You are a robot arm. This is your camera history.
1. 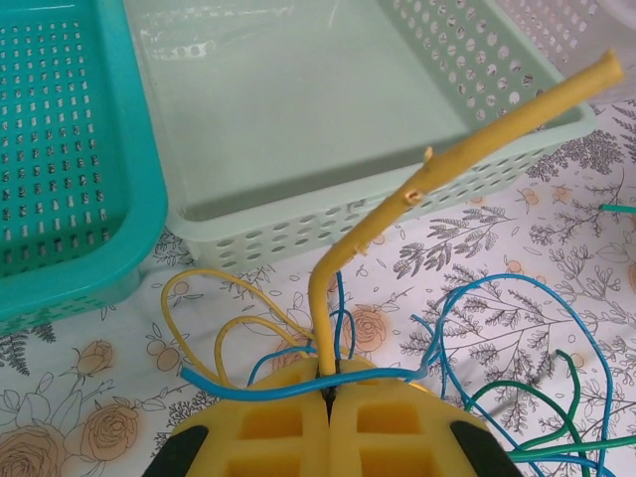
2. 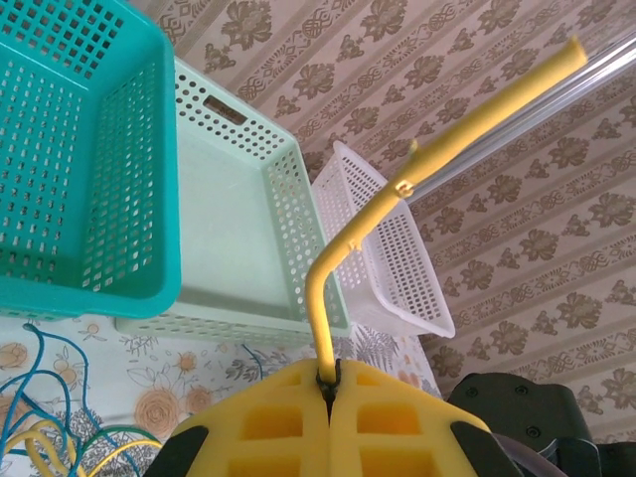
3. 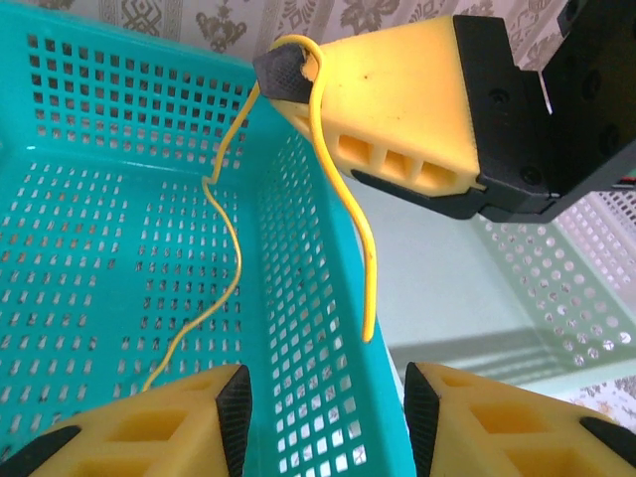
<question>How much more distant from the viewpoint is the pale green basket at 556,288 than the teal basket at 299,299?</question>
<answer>Close to 4.9 in.</answer>
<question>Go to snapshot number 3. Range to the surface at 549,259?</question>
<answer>Roughly 15.1 in.</answer>
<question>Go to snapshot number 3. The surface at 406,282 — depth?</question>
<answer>14.5 in, roughly.</answer>
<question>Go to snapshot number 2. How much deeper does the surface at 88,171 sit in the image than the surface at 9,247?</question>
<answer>The surface at 88,171 is farther by 3.5 in.</answer>
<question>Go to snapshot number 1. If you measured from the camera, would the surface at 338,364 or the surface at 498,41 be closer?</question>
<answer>Going with the surface at 338,364.</answer>
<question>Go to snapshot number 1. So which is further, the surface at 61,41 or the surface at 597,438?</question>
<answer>I'd go with the surface at 61,41.</answer>
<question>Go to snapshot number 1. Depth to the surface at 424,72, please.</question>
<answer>About 13.9 in from the camera.</answer>
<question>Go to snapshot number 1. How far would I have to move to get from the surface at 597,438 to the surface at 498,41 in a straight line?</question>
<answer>That's roughly 10.5 in.</answer>
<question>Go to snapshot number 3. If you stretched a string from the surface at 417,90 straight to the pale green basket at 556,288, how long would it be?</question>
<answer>It's about 13.6 in.</answer>
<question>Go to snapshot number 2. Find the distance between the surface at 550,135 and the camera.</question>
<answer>It's roughly 31.2 in from the lens.</answer>
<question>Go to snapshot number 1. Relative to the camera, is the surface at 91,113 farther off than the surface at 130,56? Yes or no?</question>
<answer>Yes</answer>
